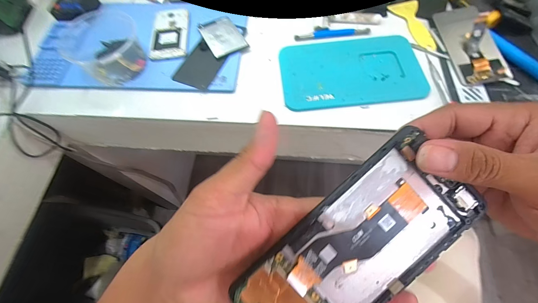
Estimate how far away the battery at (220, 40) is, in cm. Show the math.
Edge pixels: (214, 20), (232, 53)
Real size ~ 6.8 cm
Size in the image = sqrt((232 - 214)**2 + (53 - 20)**2) = 38 px
Focal length ~ 250 px
Depth = focal length * real size / size in the image = 250 * 6.8 / 38 = 44.7 cm
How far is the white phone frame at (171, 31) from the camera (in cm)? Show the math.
Edge pixels: (169, 9), (169, 59)
Real size ~ 9.2 cm
Size in the image = 59 - 9 = 50 px
Depth = focal length * real size / size in the image = 250 * 9.2 / 50 = 46.0 cm
